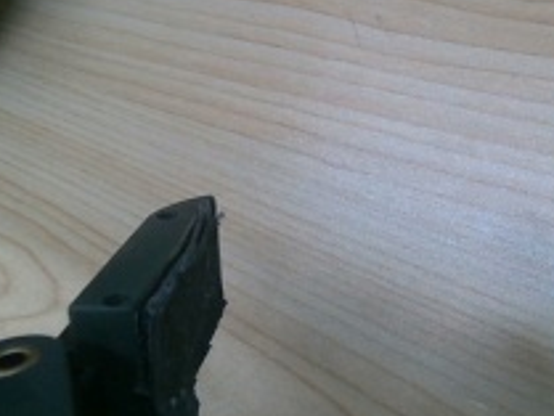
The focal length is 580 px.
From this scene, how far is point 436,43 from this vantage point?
15.0 centimetres

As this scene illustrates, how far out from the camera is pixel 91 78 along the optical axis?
0.550 feet

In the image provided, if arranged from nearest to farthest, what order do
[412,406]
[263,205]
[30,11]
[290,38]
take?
[412,406]
[263,205]
[290,38]
[30,11]

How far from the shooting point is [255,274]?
13.1cm

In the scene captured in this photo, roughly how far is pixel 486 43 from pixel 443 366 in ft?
0.281

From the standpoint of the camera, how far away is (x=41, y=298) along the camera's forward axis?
0.457ft

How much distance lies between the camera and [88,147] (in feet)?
0.514

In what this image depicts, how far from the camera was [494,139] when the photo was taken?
13.4 cm

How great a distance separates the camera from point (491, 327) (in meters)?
0.115

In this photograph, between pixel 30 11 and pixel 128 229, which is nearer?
pixel 128 229

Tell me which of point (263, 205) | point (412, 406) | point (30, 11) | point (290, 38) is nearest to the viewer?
point (412, 406)

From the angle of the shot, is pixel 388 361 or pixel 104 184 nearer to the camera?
pixel 388 361

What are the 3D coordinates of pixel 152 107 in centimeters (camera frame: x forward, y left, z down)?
(15.9, 3.3, -2.7)

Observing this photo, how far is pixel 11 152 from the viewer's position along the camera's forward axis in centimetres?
16.1

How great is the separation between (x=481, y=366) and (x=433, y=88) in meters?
0.070

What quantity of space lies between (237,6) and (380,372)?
112 millimetres

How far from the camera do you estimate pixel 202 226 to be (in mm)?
89

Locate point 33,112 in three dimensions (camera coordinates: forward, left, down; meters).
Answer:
(0.166, 0.066, -0.026)

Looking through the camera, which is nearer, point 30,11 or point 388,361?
point 388,361

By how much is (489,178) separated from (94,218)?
0.312 ft

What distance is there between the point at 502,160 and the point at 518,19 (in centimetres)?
4.5

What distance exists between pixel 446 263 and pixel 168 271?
6.9 cm

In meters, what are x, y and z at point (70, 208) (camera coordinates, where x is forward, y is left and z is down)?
(0.149, 0.050, 0.000)
